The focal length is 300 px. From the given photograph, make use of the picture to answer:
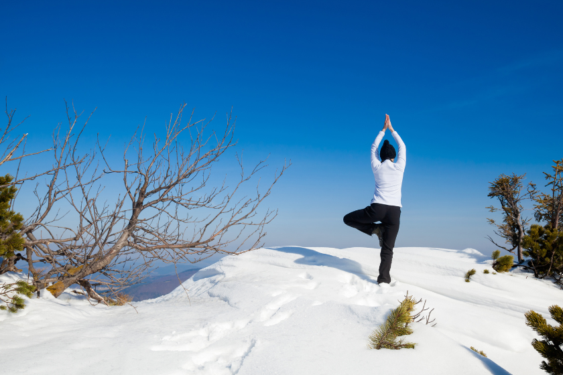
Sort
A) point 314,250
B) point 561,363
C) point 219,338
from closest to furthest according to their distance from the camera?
1. point 561,363
2. point 219,338
3. point 314,250

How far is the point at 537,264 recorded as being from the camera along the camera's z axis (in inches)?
242

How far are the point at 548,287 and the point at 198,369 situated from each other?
6.32 m

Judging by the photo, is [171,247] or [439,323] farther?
[171,247]

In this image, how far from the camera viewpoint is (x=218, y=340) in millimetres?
2986

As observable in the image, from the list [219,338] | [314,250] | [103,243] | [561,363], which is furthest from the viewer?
[314,250]

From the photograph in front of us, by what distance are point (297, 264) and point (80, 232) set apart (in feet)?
11.5

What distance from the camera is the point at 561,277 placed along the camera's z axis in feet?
19.2

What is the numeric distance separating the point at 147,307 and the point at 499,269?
21.1 ft

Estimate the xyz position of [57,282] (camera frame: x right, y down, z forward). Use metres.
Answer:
(-3.42, 1.46, 4.62)

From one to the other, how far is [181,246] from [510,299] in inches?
197

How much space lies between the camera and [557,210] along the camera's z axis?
6.91 meters

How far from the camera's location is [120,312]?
13.8 feet

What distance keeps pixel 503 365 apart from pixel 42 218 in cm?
597

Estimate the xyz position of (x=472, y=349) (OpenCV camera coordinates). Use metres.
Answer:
(1.84, 1.56, 2.92)

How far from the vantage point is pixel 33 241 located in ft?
14.4

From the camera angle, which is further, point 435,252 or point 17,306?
point 435,252

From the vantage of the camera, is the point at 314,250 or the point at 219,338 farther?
the point at 314,250

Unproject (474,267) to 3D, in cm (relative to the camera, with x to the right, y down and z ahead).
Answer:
(368, 153, 579)

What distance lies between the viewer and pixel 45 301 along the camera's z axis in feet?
13.1

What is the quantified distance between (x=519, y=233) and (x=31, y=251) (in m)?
9.53

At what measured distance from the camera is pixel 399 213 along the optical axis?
4648 millimetres

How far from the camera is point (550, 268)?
19.2 feet
